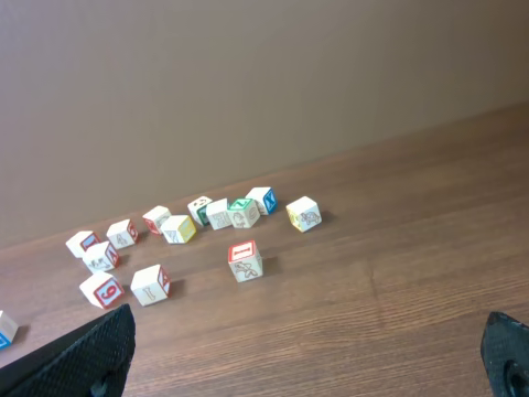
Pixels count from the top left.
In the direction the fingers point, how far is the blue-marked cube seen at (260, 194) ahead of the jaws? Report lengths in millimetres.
391 millimetres
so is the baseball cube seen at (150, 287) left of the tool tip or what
Yes
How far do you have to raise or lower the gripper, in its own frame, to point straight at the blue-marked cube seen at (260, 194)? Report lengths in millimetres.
Down by 135 millimetres
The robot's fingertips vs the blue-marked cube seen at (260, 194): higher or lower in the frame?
Lower
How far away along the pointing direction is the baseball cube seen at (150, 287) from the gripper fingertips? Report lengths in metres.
0.244 metres
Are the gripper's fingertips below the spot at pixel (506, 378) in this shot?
No
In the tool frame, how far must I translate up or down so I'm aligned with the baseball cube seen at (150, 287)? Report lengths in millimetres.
Down by 182 millimetres
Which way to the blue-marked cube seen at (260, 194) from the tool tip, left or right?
Left
